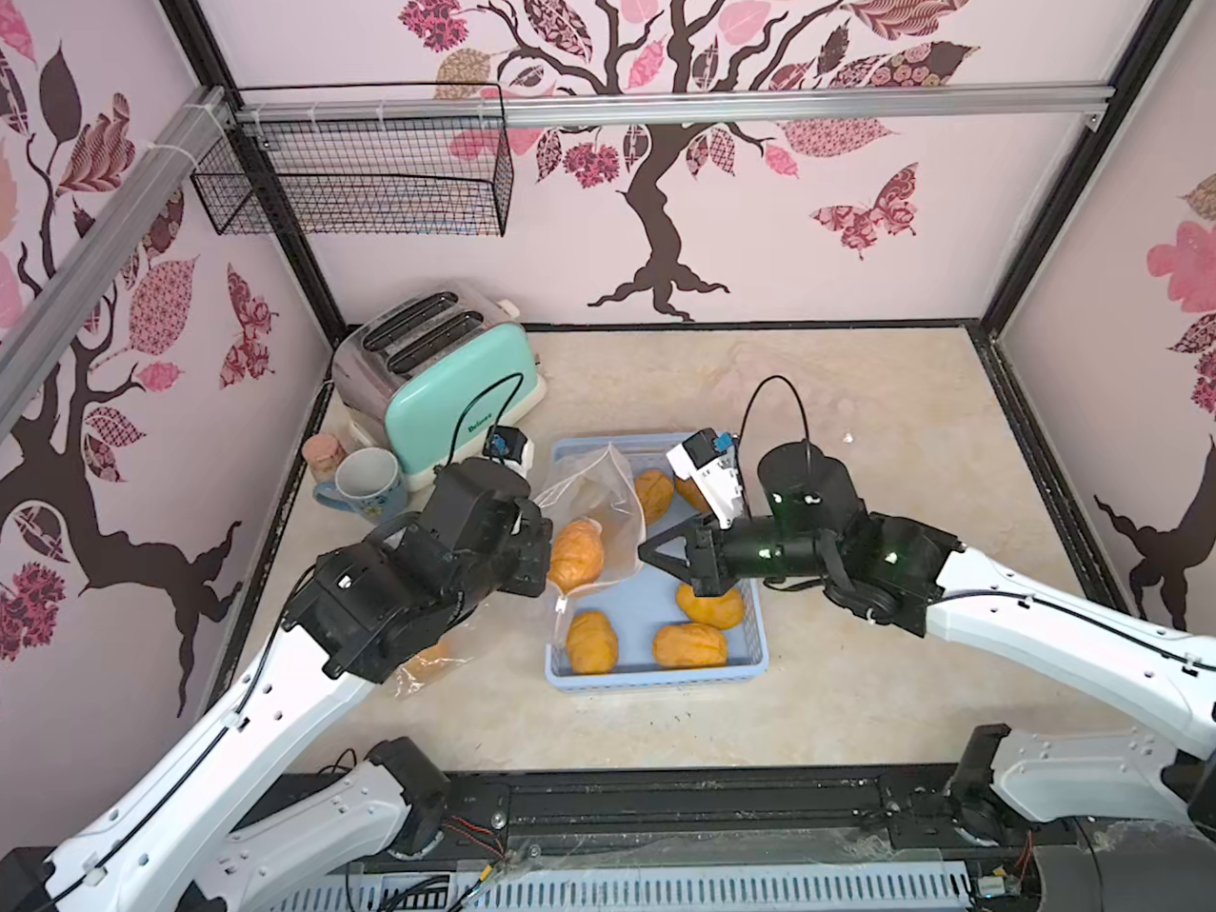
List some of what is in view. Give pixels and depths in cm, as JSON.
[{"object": "black base frame", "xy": [1043, 875], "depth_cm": 72.0}, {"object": "small pink cup", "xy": [324, 451], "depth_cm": 93.3}, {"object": "white slotted cable duct", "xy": [352, 892], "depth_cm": 71.6}, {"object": "white blue ceramic mug", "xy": [367, 475], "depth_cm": 94.4}]
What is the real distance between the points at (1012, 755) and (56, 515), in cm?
93.9
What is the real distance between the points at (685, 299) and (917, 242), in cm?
40.4
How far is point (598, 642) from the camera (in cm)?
82.5
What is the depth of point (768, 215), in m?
1.126
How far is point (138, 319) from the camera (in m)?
0.782
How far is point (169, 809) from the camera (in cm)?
39.4
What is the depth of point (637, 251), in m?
1.163
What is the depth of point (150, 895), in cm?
38.7
